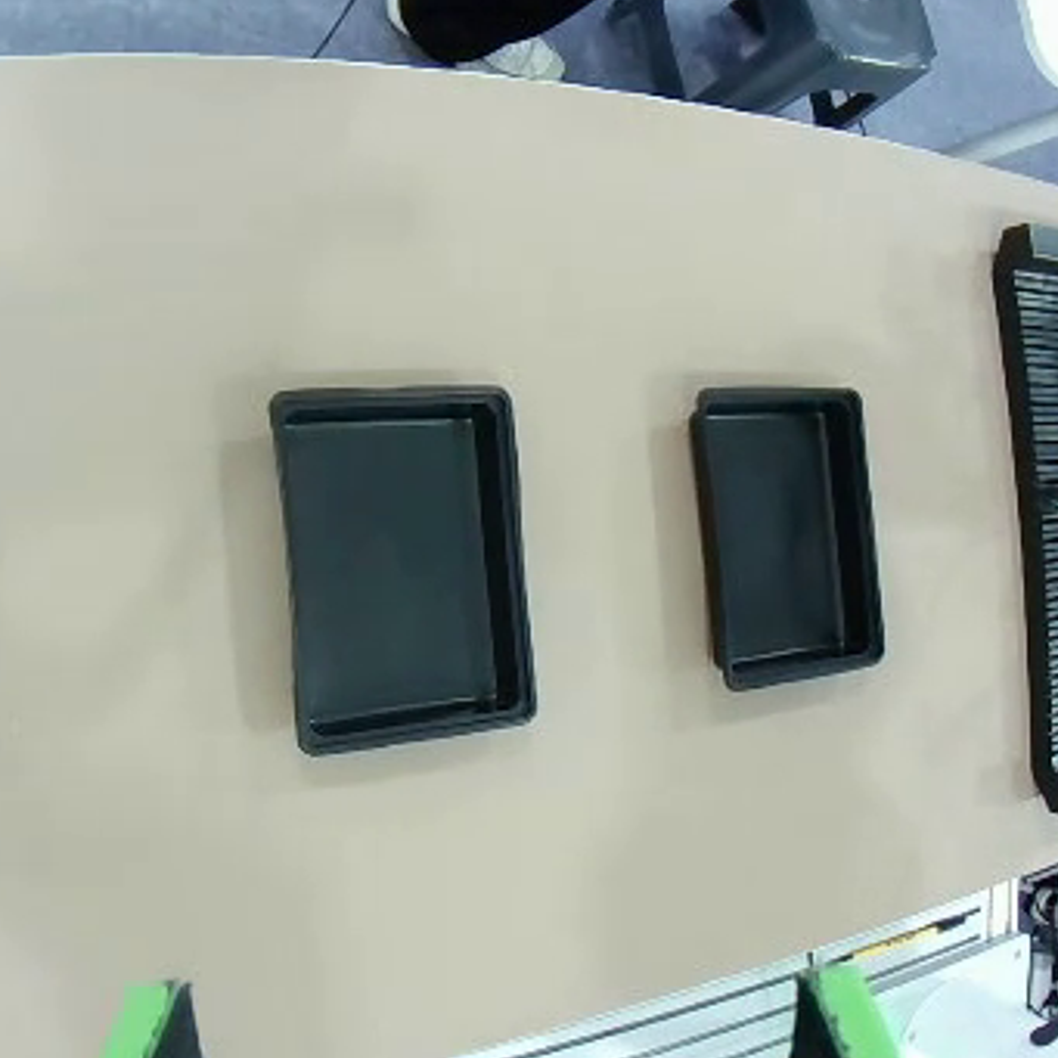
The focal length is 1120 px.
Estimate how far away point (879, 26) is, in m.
1.377
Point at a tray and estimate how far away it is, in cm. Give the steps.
Pixel: (411, 625)
Edges: (390, 393), (417, 739)
Size in pixels = √((417 − 390)² + (739 − 393)²) = 347 px
Physical size ≈ 18.8 cm
Distance from the camera = focal length × physical size ÷ size in pixels = 1120 × 18.8 ÷ 347 = 60.7 cm
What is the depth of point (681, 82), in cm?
162.4
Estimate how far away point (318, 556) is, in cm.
60.3
